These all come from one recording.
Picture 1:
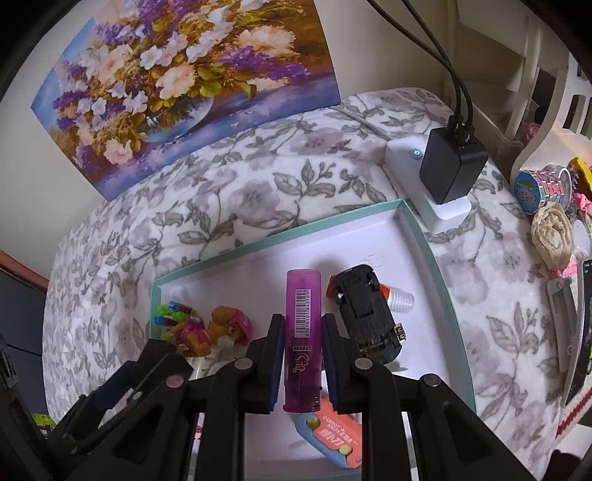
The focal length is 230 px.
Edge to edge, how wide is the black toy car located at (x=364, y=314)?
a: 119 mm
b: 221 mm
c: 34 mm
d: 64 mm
c
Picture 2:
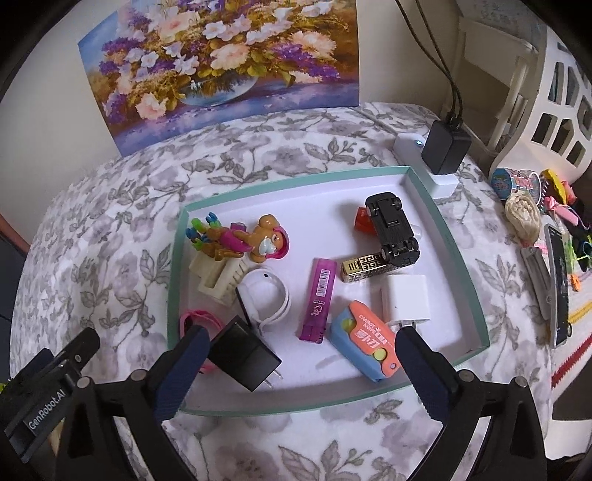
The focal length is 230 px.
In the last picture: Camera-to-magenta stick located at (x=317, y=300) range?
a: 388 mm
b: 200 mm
b
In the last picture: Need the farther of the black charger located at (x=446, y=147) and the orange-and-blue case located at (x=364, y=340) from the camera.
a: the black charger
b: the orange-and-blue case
a
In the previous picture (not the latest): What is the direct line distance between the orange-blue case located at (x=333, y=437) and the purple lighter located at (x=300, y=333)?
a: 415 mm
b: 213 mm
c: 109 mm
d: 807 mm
c
